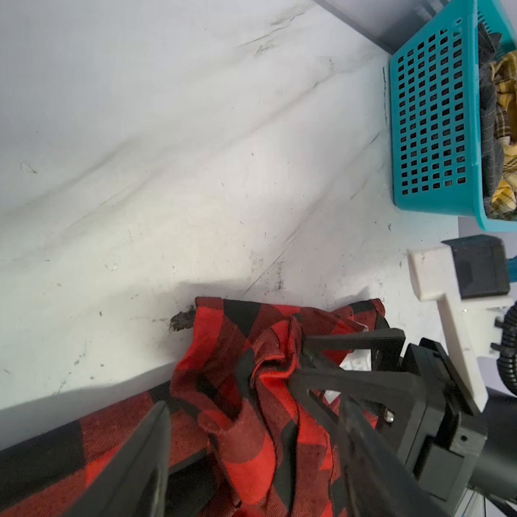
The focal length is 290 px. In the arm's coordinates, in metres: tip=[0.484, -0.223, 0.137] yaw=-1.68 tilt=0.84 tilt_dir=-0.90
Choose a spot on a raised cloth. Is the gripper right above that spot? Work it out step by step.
Raised cloth: pixel (241, 340)
Where the gripper would land: (143, 355)
Gap right in the picture ~ 0.063 m
Gap up in the picture ~ 0.003 m
Picture right, in the arm's axes = (cos(yaw), sin(yaw)) = (cos(-1.68), sin(-1.68)) = (-0.109, -0.994)
Picture up, in the arm's axes = (-sin(yaw), cos(yaw)) = (0.994, -0.109)
Move = gap right * picture right + gap up * picture up = 0.063 * (-0.109, -0.994) + 0.003 * (0.994, -0.109) = (-0.004, -0.063) m
Target = tip + move = (0.484, -0.223) + (-0.004, -0.063) = (0.480, -0.286) m
Distance to move = sqrt((-0.004)**2 + (-0.063)**2) = 0.063 m
Lined up (within 0.02 m)? 0.063 >= 0.02, so no
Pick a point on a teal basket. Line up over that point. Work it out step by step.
Teal basket: pixel (429, 134)
Where the gripper would land: (143, 355)
Gap right in the picture ~ 0.304 m
Gap up in the picture ~ 0.203 m
Picture right, in the arm's axes = (cos(yaw), sin(yaw)) = (cos(-1.68), sin(-1.68)) = (-0.109, -0.994)
Picture up, in the arm's axes = (-sin(yaw), cos(yaw)) = (0.994, -0.109)
Move = gap right * picture right + gap up * picture up = 0.304 * (-0.109, -0.994) + 0.203 * (0.994, -0.109) = (0.169, -0.324) m
Target = tip + move = (0.484, -0.223) + (0.169, -0.324) = (0.653, -0.547) m
Distance to move = sqrt(0.169**2 + (-0.324)**2) = 0.365 m
Lined up to begin with (within 0.02 m)? 0.365 >= 0.02, so no
